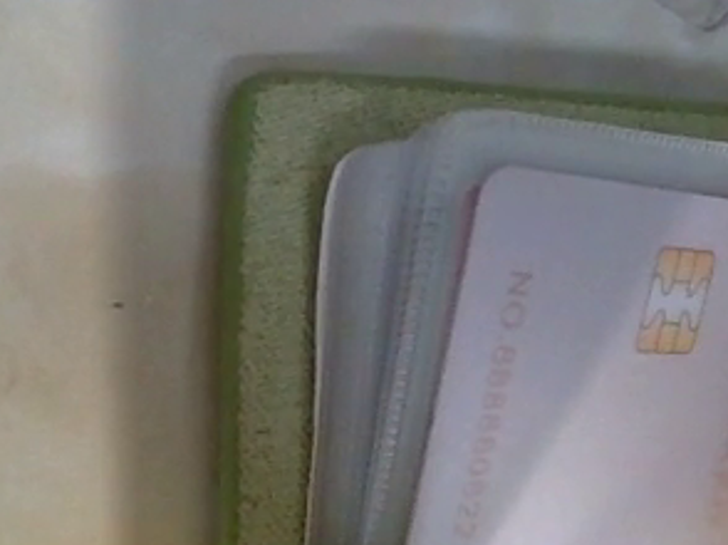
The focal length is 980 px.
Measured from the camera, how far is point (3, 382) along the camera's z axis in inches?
2.95

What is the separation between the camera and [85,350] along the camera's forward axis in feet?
0.257

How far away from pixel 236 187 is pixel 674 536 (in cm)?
6.5

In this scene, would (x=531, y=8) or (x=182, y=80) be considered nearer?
(x=182, y=80)

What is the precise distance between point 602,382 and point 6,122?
0.062 meters

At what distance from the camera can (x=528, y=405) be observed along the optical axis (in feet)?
0.311

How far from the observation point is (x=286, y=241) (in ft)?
0.277

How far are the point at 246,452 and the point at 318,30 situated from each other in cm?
3.8

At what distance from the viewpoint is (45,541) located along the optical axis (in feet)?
0.261

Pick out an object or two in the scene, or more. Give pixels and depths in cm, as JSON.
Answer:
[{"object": "pale credit card", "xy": [625, 405], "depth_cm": 10.1}]

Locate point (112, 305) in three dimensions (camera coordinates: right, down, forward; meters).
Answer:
(-0.020, 0.003, 0.079)

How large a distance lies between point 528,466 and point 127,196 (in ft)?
0.155

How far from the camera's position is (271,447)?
87mm

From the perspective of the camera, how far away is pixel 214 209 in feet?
0.272

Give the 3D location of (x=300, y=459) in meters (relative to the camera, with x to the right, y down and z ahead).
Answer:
(-0.006, 0.017, 0.089)

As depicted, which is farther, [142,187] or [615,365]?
[615,365]

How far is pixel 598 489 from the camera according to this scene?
0.102 m
